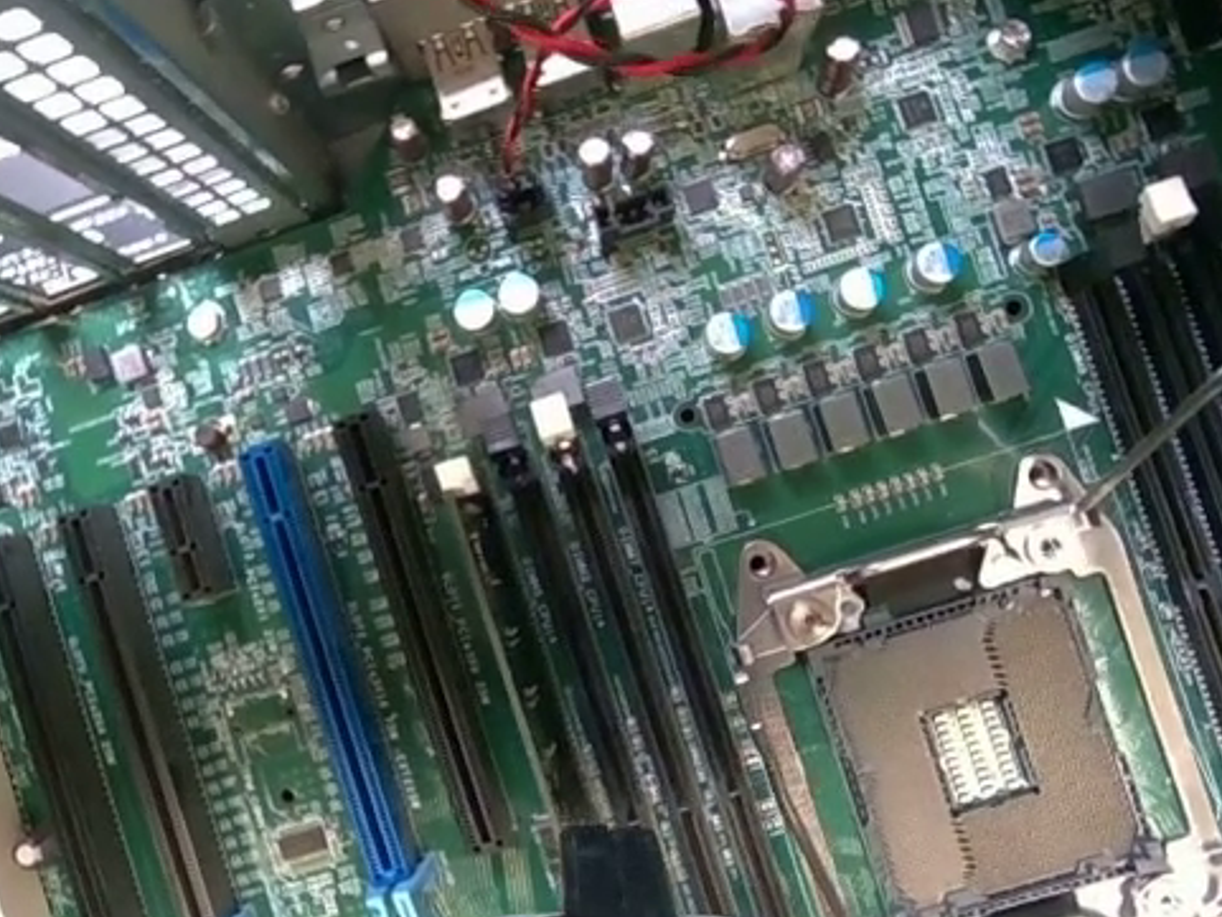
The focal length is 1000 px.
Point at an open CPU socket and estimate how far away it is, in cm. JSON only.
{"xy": [976, 748], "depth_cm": 19.4}
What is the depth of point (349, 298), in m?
0.208
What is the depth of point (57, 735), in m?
0.203
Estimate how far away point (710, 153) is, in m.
0.201
